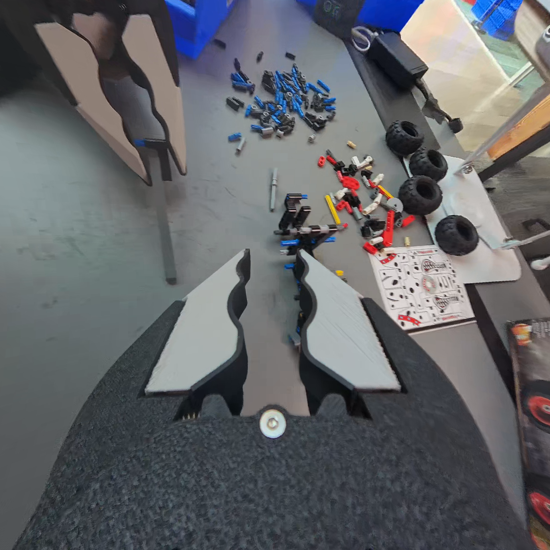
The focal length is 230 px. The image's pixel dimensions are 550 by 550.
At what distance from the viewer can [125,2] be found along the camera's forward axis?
156mm

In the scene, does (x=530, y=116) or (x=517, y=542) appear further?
(x=530, y=116)

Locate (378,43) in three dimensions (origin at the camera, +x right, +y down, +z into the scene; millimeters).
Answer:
(188, -421, 419)

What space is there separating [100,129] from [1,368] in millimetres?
176

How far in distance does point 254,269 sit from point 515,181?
280.8 cm

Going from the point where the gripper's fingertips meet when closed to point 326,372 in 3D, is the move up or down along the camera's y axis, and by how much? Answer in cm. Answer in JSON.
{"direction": "down", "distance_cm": 4.3}

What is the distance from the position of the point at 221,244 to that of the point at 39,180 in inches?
6.11

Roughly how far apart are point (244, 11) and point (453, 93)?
2.772 metres

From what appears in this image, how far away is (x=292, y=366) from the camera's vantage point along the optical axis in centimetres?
20.7

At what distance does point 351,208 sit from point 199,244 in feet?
0.622

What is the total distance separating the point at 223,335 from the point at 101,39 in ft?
0.798

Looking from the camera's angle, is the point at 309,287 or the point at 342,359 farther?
the point at 309,287

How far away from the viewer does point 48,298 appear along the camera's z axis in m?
0.168

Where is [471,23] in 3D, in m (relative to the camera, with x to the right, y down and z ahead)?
(2.589, -3.301, 3.033)

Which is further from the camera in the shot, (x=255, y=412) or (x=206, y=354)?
(x=255, y=412)

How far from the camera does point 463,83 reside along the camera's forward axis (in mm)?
2296

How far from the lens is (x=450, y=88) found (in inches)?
84.94

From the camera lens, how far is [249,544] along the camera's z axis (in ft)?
0.121

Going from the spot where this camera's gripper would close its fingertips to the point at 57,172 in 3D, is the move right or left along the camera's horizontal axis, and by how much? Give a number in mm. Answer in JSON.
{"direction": "left", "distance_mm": 187}

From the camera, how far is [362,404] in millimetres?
61

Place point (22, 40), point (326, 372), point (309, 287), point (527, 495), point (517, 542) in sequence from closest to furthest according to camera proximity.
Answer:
point (517, 542), point (326, 372), point (309, 287), point (22, 40), point (527, 495)

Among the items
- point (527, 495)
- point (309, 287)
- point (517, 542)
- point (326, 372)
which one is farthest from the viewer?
point (527, 495)

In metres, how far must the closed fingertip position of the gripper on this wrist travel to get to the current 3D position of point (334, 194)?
0.179

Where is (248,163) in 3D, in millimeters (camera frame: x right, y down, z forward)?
(-30, -128, 266)

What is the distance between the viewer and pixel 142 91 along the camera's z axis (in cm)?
25.3

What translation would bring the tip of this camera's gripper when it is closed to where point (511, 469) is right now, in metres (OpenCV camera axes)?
(0.247, 0.217, 0.088)

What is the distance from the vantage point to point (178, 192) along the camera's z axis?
8.93 inches
